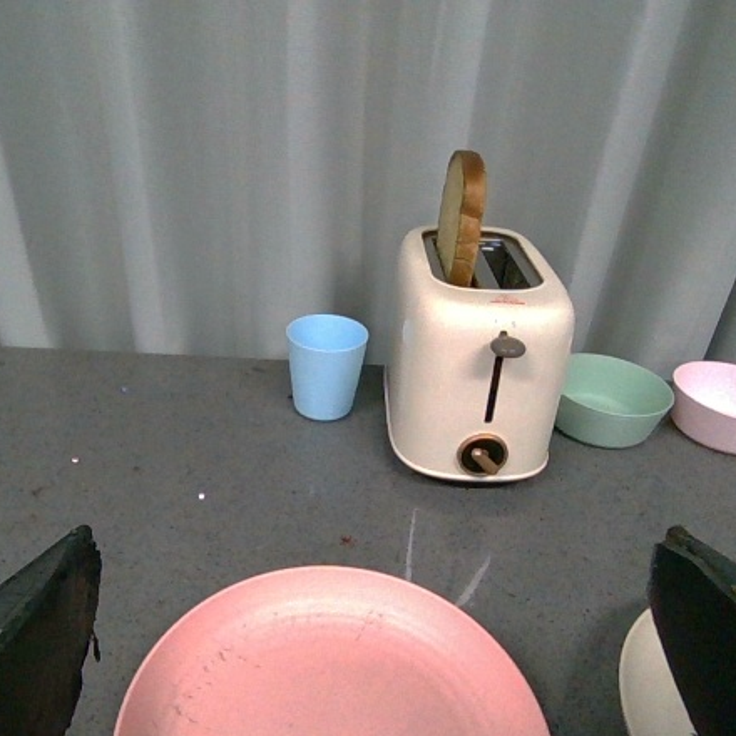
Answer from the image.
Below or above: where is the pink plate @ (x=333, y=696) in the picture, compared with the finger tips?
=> Below.
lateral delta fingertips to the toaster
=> 11.5 centimetres to the right.
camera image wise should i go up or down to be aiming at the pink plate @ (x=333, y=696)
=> Down.
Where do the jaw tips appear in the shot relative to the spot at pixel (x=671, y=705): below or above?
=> Above.
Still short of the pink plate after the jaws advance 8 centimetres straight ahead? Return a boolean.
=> True
